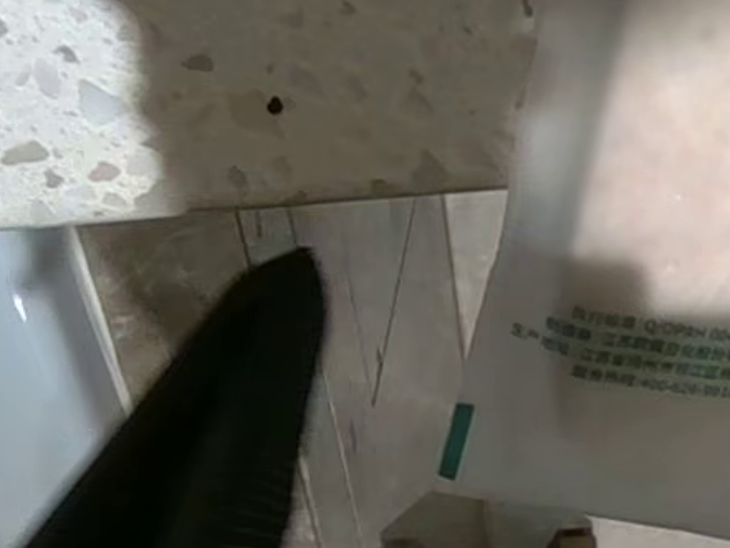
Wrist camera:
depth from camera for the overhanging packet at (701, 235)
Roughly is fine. 10 centimetres
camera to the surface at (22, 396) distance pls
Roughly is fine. 42 centimetres
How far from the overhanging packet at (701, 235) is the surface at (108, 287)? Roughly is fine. 35 centimetres
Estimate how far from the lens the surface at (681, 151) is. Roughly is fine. 9 centimetres
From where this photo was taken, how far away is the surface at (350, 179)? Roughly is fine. 10 centimetres
